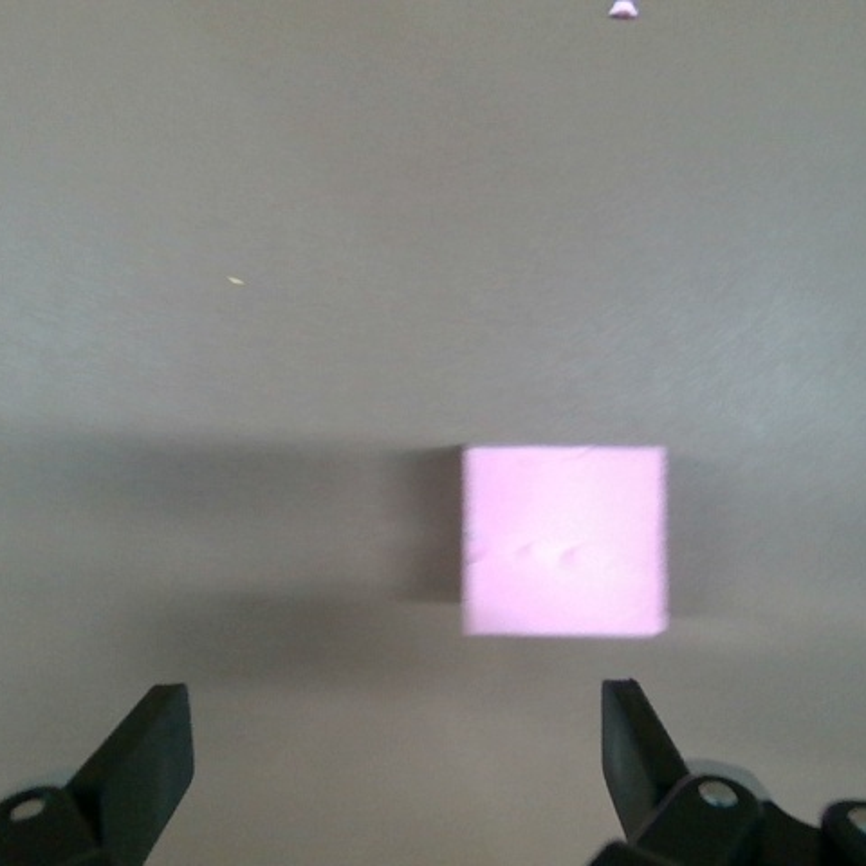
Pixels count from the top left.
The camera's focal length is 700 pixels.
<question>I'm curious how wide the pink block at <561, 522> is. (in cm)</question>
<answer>I'd put it at 6.3 centimeters.</answer>
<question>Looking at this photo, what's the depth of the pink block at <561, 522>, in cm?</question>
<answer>Maybe 22.3 centimeters.</answer>
